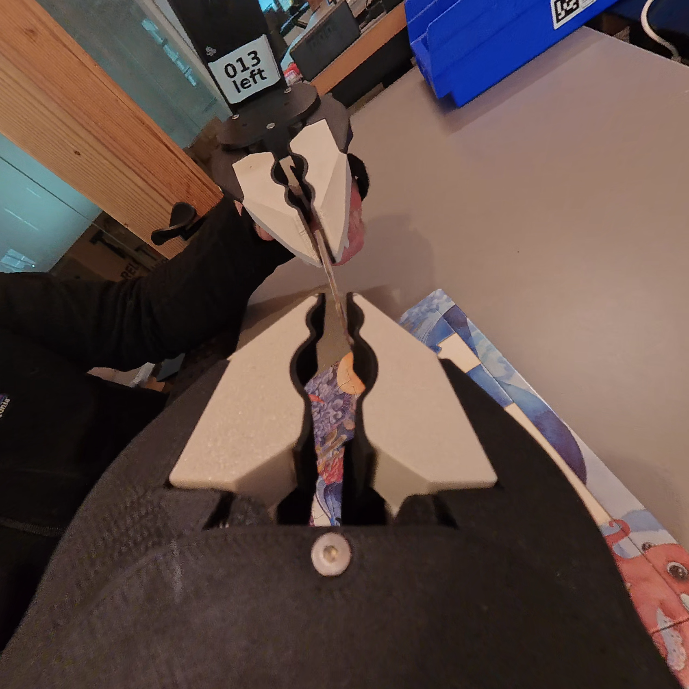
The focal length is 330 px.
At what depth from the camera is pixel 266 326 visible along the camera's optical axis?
420 mm

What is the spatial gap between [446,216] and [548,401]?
212 mm

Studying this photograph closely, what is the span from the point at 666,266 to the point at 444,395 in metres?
0.204

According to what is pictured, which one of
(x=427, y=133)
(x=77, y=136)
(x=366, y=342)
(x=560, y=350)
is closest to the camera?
(x=366, y=342)

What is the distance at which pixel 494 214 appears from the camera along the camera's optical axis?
29.1cm

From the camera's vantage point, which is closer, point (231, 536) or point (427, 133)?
point (231, 536)

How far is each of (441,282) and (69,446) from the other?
404mm

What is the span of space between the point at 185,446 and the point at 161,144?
893mm

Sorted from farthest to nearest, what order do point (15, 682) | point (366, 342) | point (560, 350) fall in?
point (560, 350)
point (366, 342)
point (15, 682)

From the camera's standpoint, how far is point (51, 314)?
0.360 meters

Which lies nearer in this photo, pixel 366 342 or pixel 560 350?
pixel 366 342

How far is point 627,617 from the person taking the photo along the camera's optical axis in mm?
50

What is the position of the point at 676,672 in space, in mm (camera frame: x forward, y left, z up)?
(128, -119, -117)

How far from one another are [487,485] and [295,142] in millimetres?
201

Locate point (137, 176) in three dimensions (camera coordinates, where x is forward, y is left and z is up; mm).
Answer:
(669, 443, 362)

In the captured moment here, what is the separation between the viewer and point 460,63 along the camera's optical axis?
37.9 cm

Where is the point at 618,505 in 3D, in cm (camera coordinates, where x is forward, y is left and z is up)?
(15.7, -12.5, -7.2)

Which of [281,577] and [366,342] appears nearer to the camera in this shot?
[281,577]

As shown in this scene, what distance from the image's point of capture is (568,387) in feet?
0.629

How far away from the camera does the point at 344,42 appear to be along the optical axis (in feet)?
1.931

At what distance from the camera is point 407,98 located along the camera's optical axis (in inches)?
21.20

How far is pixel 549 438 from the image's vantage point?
18.5cm

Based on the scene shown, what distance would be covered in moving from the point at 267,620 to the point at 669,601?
17.5 centimetres
